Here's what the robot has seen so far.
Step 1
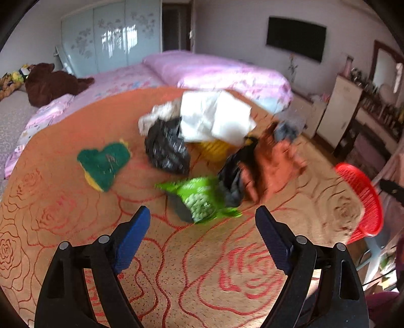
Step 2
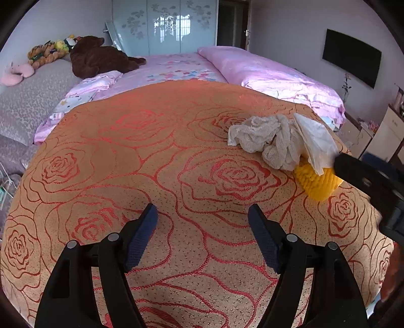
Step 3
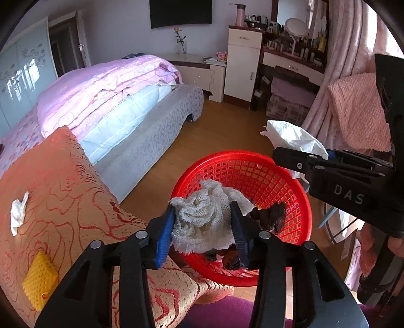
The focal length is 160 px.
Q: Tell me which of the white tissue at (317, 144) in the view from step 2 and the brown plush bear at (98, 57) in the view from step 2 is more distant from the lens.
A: The brown plush bear
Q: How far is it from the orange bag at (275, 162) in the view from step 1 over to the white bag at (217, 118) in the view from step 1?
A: 76 mm
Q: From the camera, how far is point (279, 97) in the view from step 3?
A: 1170 mm
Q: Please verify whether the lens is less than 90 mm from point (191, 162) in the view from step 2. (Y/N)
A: N
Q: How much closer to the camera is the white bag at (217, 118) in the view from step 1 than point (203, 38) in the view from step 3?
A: 1161 mm
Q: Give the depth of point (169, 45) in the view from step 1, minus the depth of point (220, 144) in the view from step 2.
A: 2572 mm
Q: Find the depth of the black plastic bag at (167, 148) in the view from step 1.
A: 136 mm
